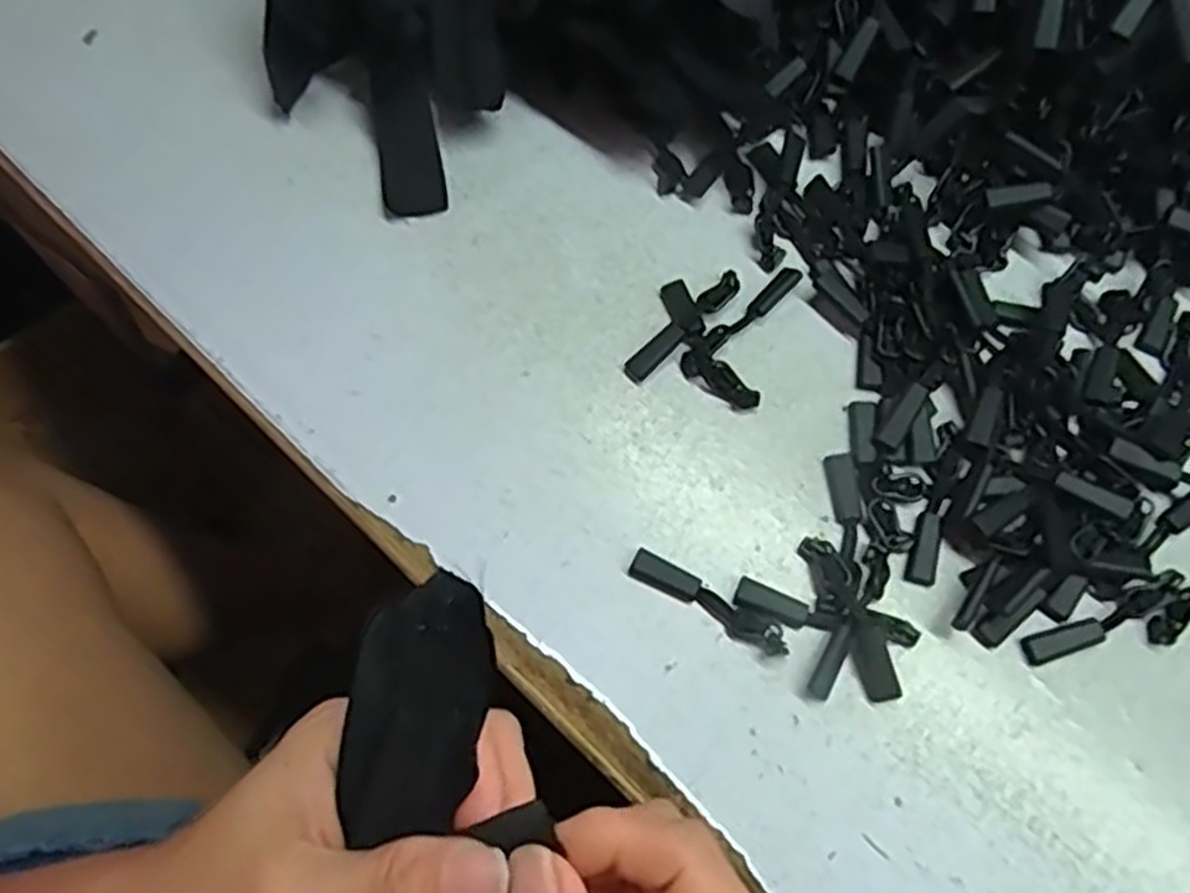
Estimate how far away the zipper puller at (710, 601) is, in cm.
28.2
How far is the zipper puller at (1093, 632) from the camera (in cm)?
27.6
